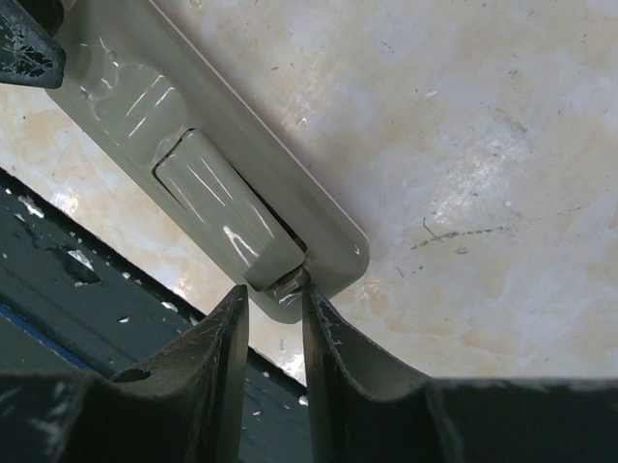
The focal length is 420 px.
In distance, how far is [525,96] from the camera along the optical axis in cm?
13.7

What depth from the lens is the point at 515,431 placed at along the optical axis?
32 millimetres

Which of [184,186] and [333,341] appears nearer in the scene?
[333,341]

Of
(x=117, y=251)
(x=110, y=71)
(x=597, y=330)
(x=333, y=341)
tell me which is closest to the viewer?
(x=333, y=341)

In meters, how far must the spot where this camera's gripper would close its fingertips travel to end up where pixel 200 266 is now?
0.046

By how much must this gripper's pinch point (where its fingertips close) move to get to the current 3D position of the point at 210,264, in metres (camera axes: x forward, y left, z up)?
(0.028, 0.030, 0.007)

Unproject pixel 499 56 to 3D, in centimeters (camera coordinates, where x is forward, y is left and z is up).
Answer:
(13.3, -6.0, 5.5)

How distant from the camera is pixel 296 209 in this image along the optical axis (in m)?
0.141

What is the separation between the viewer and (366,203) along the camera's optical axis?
0.514 ft

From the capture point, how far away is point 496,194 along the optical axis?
0.488 feet

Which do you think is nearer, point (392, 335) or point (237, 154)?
point (237, 154)

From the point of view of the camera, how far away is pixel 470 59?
0.442 ft

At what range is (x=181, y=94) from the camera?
131 millimetres

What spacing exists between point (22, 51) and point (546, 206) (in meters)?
0.170

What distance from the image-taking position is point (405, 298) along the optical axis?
0.553 feet

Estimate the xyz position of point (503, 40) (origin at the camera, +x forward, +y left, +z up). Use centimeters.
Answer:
(13.2, -6.0, 5.9)

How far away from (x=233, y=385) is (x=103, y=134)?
95mm

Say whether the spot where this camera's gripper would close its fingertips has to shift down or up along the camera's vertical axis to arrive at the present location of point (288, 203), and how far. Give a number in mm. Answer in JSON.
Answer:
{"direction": "up", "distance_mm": 31}

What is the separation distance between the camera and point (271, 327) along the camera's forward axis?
183 mm

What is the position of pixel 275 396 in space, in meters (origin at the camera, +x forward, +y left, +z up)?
(0.195, 0.016, -0.078)

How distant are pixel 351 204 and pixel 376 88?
0.138 ft

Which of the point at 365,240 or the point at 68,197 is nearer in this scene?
the point at 365,240

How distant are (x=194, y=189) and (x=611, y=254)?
0.480 feet

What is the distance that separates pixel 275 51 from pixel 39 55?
0.072 m

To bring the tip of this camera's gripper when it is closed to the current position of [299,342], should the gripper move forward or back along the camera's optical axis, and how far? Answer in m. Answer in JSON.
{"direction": "forward", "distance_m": 0.036}

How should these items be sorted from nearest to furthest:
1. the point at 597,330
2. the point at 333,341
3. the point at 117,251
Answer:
1. the point at 333,341
2. the point at 597,330
3. the point at 117,251
